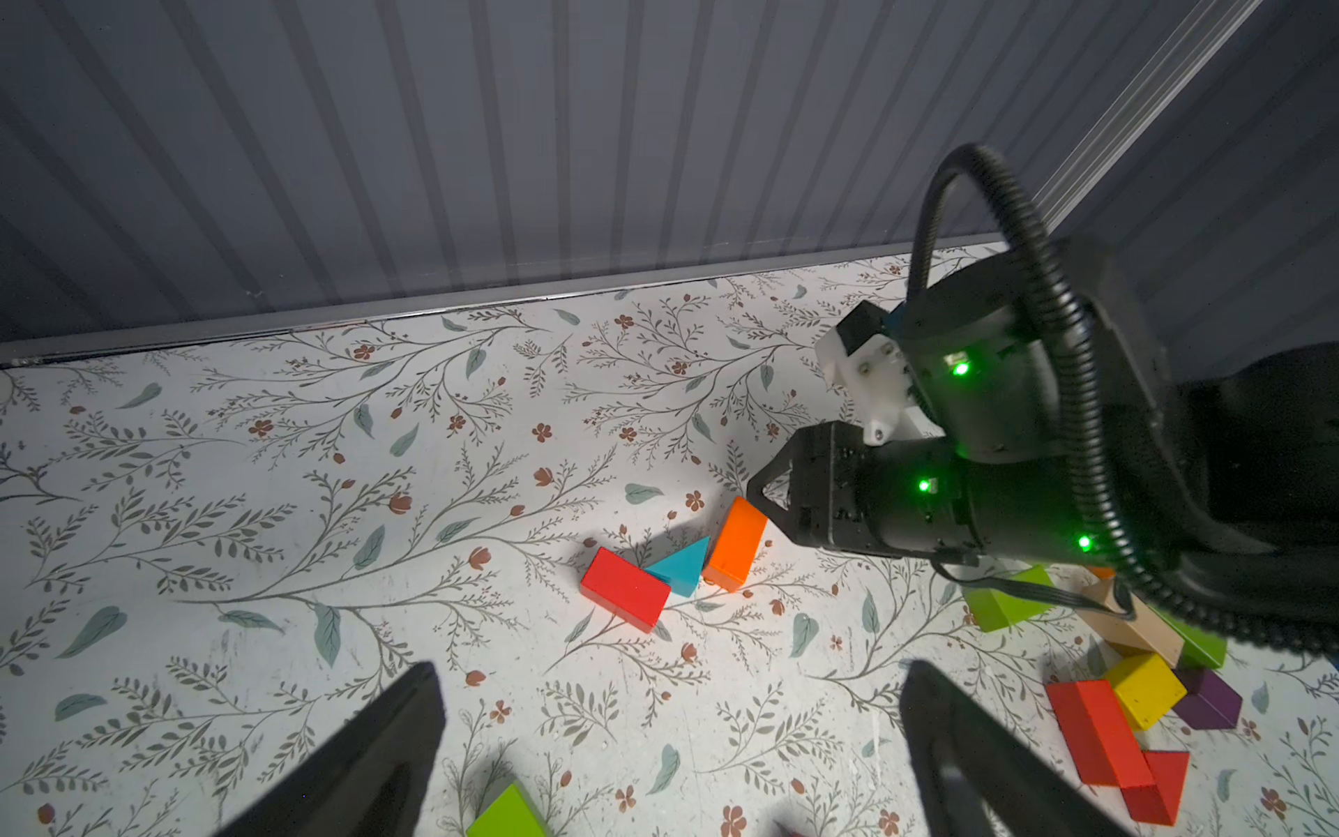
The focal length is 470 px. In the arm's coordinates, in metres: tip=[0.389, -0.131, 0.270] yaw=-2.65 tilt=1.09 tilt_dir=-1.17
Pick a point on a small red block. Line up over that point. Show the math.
Small red block: at (621, 585)
Where the gripper would land: (604, 744)
Gap right in the picture ~ 0.004 m
Gap up in the picture ~ 0.085 m
Picture right, in the arm's axes = (cos(yaw), sin(yaw)) = (cos(-2.65), sin(-2.65)) = (-0.882, -0.472)
Picture up, in the arm's axes = (-sin(yaw), cos(yaw)) = (0.472, -0.882)
Move = gap right * picture right + gap up * picture up = 0.004 * (-0.882, -0.472) + 0.085 * (0.472, -0.882) = (0.037, -0.077) m
Target = tip + move = (0.389, -0.131) + (0.037, -0.077) = (0.426, -0.208) m
Length of the move = sqrt(0.037**2 + (-0.077)**2) = 0.085 m
Lined up before the move (within 0.02 m)? 0.085 >= 0.02, so no
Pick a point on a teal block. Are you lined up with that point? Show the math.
Teal block: at (676, 570)
Where the gripper would land: (604, 744)
Gap right in the picture ~ 0.042 m
Gap up in the picture ~ 0.095 m
Picture right, in the arm's axes = (cos(yaw), sin(yaw)) = (cos(-2.65), sin(-2.65)) = (-0.882, -0.472)
Picture up, in the arm's axes = (-sin(yaw), cos(yaw)) = (0.472, -0.882)
Move = gap right * picture right + gap up * picture up = 0.042 * (-0.882, -0.472) + 0.095 * (0.472, -0.882) = (0.008, -0.104) m
Target = tip + move = (0.389, -0.131) + (0.008, -0.104) = (0.397, -0.235) m
Length of the move = sqrt(0.008**2 + (-0.104)**2) = 0.104 m
Lined up (within 0.02 m)? 0.104 >= 0.02, so no
